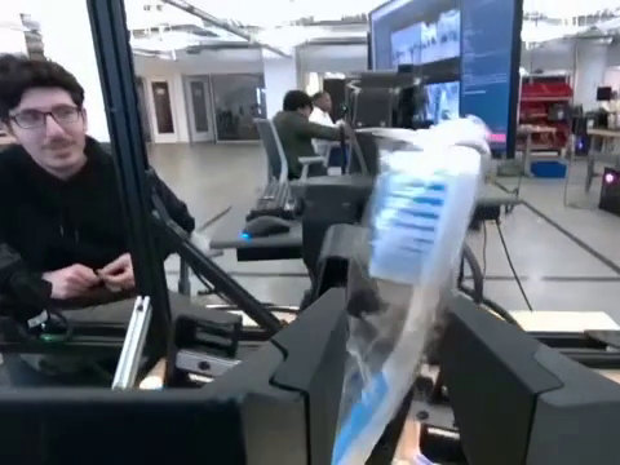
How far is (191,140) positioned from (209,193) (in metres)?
1.168

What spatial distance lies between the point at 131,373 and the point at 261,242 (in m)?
0.468

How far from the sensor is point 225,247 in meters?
1.030

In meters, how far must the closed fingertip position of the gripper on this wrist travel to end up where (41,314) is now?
0.808

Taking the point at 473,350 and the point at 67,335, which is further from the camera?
the point at 67,335

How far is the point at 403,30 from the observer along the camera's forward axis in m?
1.159

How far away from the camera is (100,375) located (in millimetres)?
735

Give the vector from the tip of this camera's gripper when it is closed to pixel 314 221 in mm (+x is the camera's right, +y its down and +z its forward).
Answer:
(-18, -26, 182)

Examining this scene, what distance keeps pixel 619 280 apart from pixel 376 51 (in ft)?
8.562

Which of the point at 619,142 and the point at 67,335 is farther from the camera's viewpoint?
the point at 619,142

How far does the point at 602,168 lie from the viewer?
4512 millimetres

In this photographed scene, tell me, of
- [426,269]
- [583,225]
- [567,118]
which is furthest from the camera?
[567,118]

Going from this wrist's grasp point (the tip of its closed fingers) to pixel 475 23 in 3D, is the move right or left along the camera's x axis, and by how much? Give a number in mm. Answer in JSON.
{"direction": "right", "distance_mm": 331}

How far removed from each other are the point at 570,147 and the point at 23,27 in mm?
6209

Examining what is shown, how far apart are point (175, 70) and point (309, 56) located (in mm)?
1610

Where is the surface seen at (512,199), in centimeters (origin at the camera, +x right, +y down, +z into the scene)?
(53.2, -8.7, 105.8)

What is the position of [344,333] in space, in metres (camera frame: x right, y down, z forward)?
(0.008, 0.022, 0.093)

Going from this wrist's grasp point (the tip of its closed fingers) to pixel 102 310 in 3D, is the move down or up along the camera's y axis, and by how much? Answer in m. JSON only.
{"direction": "down", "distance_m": 0.128}

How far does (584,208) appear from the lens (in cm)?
451.8

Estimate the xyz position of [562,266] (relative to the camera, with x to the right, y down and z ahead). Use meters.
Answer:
(1.956, 0.266, 3.068)

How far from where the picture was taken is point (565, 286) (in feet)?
9.053

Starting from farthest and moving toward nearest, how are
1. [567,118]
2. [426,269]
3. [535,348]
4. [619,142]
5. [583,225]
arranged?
[567,118]
[619,142]
[583,225]
[426,269]
[535,348]

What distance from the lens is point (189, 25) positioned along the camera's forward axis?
16.445ft

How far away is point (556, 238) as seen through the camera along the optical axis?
3.665 metres

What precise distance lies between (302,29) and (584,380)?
5445 mm

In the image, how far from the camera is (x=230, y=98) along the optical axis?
5.183 metres
